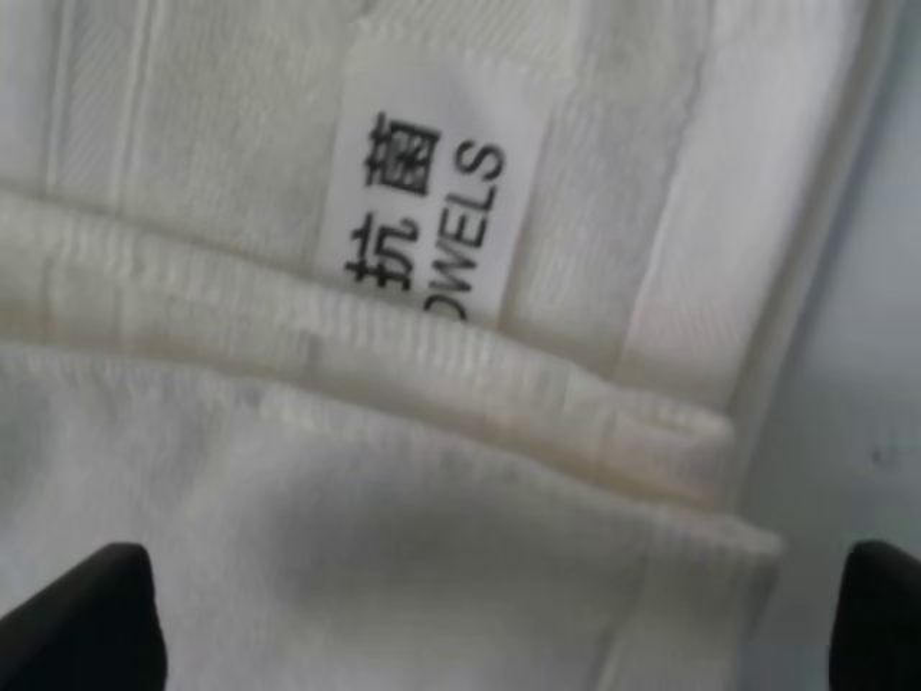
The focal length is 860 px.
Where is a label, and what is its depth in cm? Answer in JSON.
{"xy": [432, 202], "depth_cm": 12.8}
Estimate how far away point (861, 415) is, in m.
0.135
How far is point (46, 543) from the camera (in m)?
0.147
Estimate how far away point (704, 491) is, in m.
0.124
